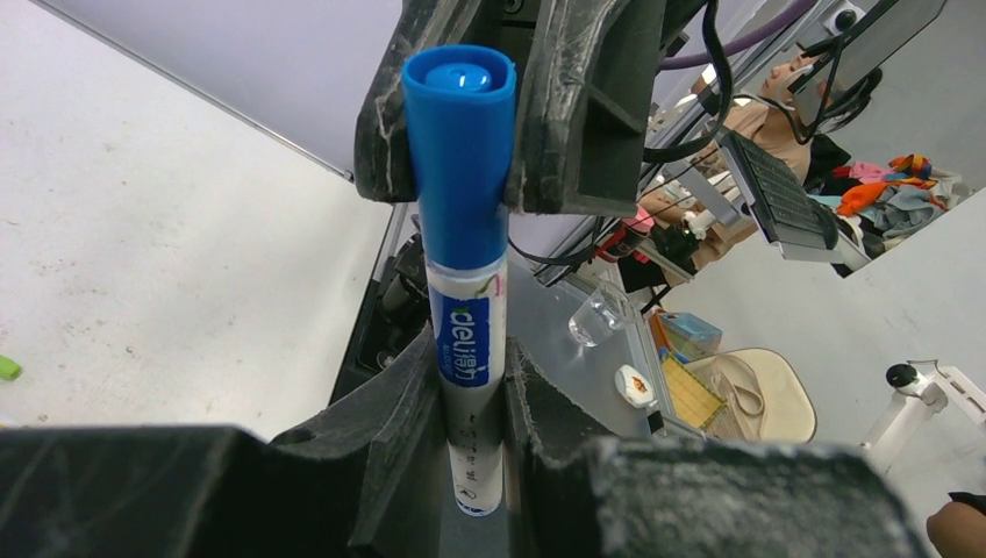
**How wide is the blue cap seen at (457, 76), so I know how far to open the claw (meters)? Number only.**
0.014

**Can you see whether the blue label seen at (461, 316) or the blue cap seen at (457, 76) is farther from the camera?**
blue label

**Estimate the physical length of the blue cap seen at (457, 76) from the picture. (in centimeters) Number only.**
3.3

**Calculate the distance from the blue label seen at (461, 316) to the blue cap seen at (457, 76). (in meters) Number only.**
0.040

